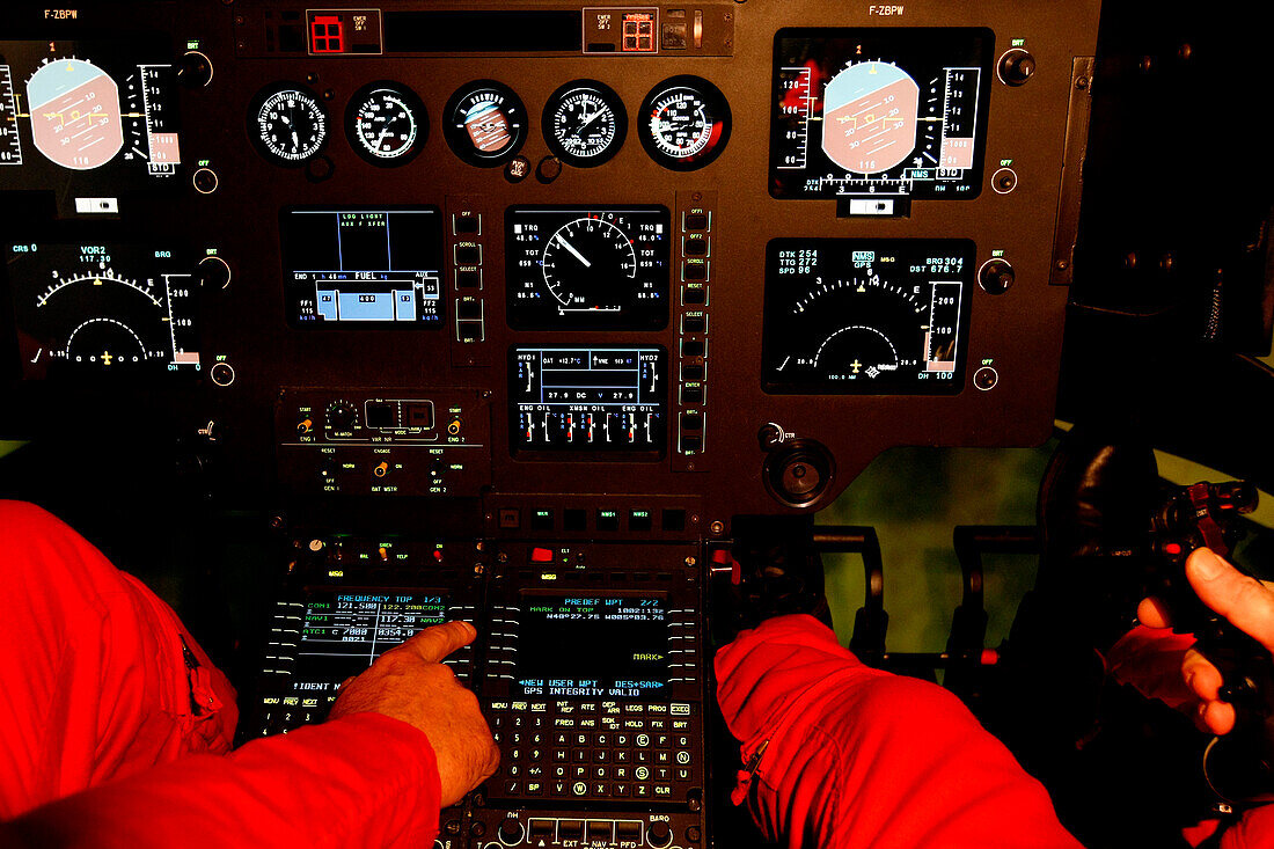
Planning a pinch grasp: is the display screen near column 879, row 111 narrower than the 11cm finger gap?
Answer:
no
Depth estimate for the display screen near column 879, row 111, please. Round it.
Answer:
about 72cm
